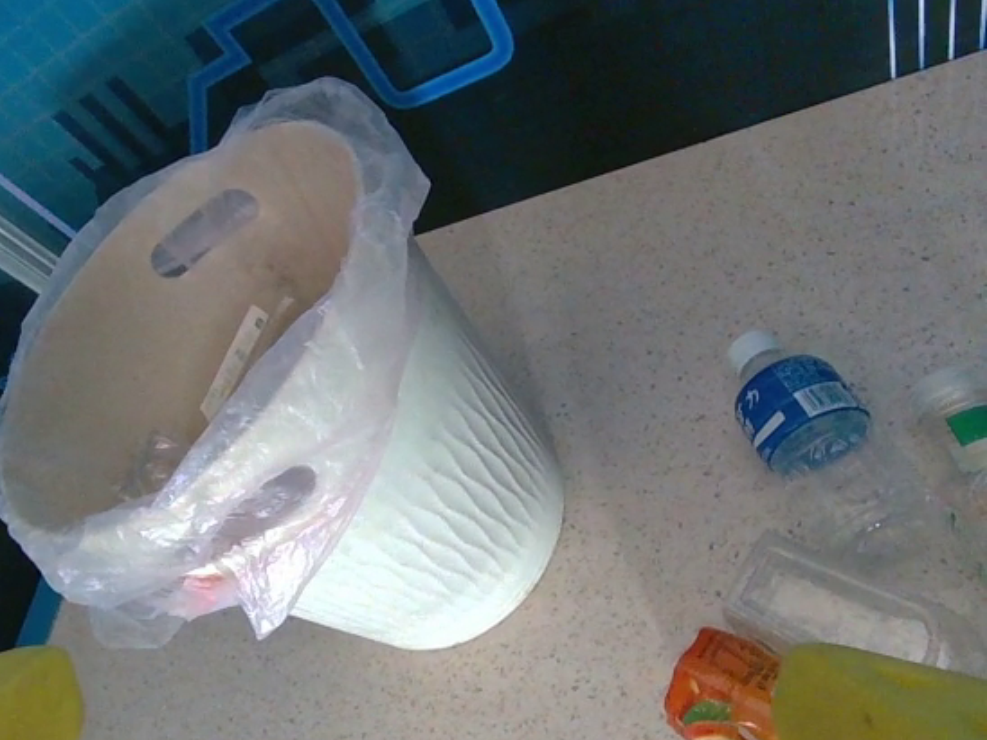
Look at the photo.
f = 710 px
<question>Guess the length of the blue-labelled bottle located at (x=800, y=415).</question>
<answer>0.162 m</answer>
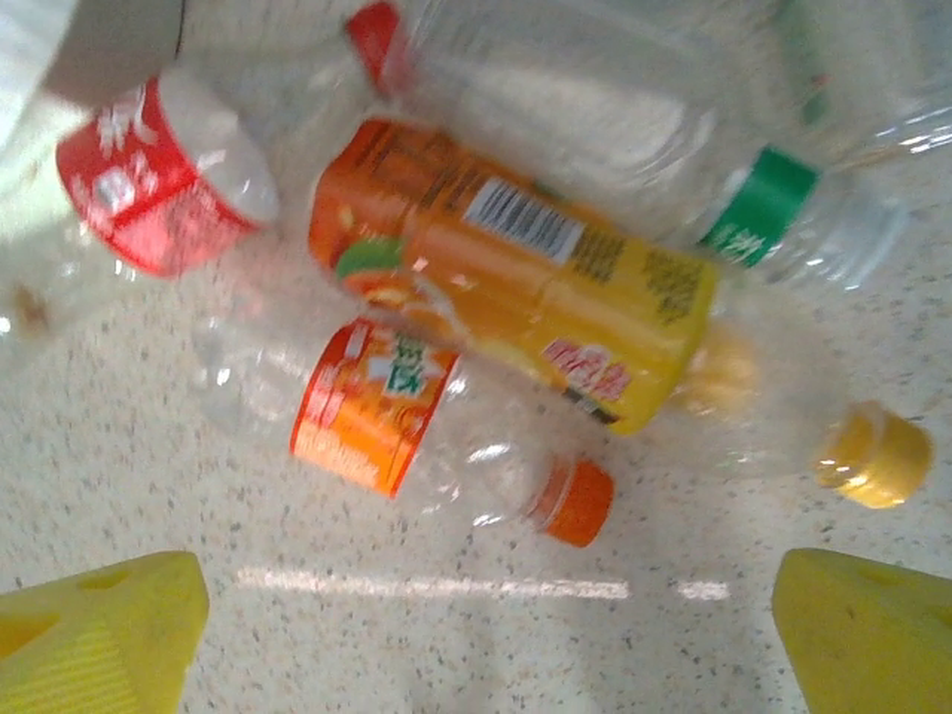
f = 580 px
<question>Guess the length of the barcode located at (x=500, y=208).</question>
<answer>0.033 m</answer>
